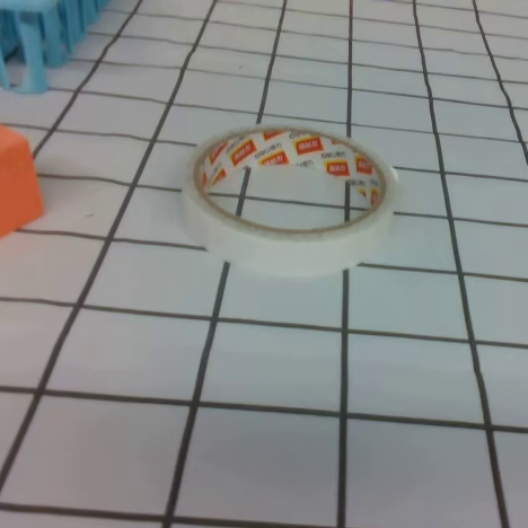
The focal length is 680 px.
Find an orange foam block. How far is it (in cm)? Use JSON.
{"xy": [12, 185], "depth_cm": 25.5}
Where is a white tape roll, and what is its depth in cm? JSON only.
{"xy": [275, 251], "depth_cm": 25.8}
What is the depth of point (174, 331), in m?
0.236
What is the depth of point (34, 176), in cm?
26.2
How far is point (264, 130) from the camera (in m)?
0.313
